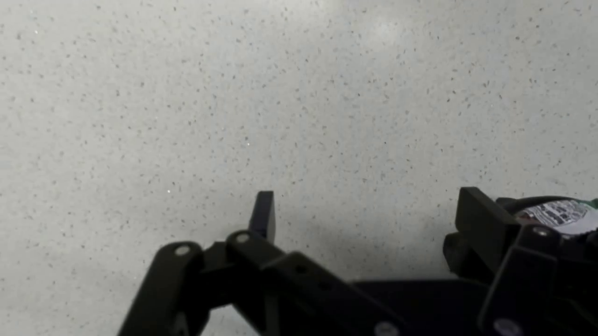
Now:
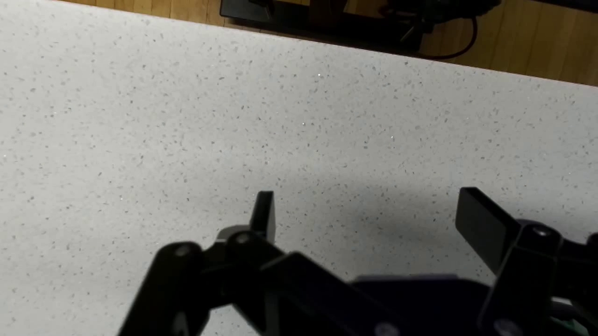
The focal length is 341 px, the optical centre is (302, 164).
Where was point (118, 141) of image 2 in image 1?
out of view
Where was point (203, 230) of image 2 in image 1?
[184, 53]
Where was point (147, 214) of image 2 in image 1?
[123, 18]
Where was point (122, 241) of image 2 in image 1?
[85, 45]
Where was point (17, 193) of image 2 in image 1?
out of view
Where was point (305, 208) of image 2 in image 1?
[308, 53]
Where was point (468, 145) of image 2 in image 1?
[506, 19]
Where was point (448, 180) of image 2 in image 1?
[474, 57]
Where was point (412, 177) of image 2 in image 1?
[435, 43]
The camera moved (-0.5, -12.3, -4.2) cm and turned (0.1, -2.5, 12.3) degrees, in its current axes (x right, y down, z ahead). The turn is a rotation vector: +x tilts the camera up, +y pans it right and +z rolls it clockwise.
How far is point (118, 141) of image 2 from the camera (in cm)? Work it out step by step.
Same point in image 1: out of view, so can't triangulate
Depth by eye: about 29.0 cm
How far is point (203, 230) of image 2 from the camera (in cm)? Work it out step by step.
Same point in image 1: (184, 53)
Lens distortion: small
With the camera's turn undone = (184, 53) rotated by (-0.1, 2.5, -12.3) degrees = (180, 81)
Shift in y = 81 - 230 = -149 px
Pixels from centre = 81 - 164 = -83 px
Depth = (focal length * move down - pixels from centre * move ahead) / shift = (341 * (-12.3) - (-83) * (-4.2)) / (-149) = (-4194.3 - 348.6) / (-149) = -4542.9 / (-149) = 30.5 cm
